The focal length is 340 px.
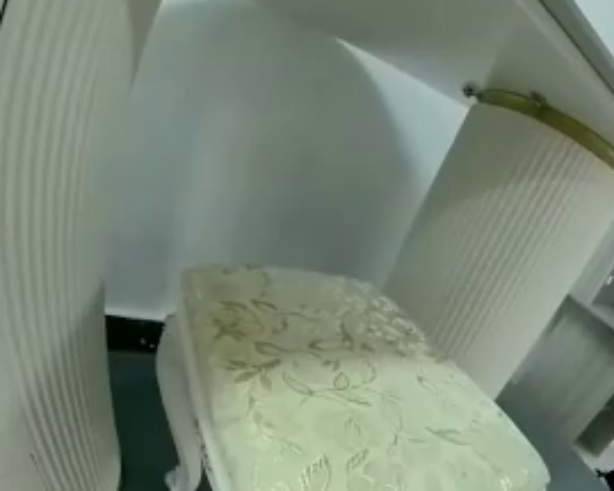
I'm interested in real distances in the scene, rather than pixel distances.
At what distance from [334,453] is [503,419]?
17.4 cm

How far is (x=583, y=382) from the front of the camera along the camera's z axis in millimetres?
1057

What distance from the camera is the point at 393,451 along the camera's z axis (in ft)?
0.640

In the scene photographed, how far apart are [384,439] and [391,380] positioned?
6.9cm

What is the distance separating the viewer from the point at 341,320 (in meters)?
0.341

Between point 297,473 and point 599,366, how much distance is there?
4.882 feet

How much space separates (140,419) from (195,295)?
1.628 feet

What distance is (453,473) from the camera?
0.182m

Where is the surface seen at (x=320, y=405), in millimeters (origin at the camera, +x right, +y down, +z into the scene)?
(4, 107, 225)

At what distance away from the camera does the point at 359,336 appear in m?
0.321

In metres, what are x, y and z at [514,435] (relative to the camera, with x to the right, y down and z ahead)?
(0.172, 0.164, 0.231)

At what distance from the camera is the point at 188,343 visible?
307 mm

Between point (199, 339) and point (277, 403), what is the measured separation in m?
0.099

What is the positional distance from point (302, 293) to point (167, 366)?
208mm

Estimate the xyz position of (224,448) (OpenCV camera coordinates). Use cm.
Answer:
(-5.8, 11.7, 19.8)

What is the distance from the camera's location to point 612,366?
96.8cm

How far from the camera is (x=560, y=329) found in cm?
114.1

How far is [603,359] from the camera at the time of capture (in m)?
0.992
